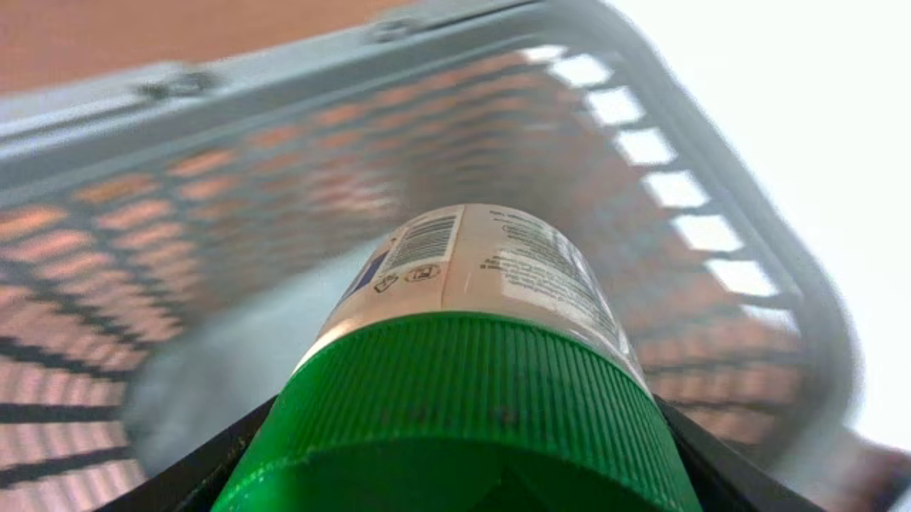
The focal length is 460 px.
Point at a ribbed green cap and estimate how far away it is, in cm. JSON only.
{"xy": [457, 411], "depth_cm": 5.2}
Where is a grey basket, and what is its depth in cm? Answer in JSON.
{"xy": [201, 177], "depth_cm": 22.3}
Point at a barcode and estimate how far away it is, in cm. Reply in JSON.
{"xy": [432, 249], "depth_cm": 9.2}
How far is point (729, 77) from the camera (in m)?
0.49
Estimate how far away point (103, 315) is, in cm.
27.5
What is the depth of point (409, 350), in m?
0.06
